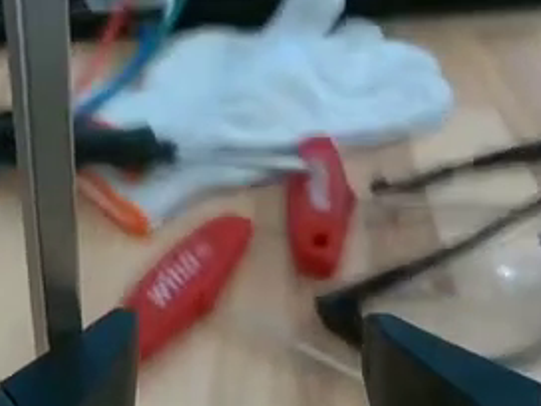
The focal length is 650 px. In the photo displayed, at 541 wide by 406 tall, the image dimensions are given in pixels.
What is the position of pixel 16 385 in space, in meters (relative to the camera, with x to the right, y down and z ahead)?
(-0.030, 0.021, 0.072)

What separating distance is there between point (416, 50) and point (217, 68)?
0.104 m

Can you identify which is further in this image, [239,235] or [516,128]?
[516,128]

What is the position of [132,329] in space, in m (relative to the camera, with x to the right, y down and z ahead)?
(-0.021, 0.019, 0.095)

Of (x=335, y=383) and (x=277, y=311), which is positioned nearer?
(x=335, y=383)

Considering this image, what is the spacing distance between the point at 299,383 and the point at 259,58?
18.0 cm

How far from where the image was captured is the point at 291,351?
22.1cm

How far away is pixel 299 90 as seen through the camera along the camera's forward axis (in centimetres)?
31.4

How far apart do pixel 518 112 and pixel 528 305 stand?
12.3 cm

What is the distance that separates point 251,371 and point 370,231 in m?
0.081

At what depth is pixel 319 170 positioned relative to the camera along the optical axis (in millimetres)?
271

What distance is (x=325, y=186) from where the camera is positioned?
0.264 meters

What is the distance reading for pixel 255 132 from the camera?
0.295 meters

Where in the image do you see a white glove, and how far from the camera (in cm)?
[267, 74], 32.1 cm

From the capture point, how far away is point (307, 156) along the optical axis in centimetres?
28.0

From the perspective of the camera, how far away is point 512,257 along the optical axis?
253mm

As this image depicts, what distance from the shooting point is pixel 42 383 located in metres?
0.073

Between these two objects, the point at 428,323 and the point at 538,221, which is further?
the point at 538,221
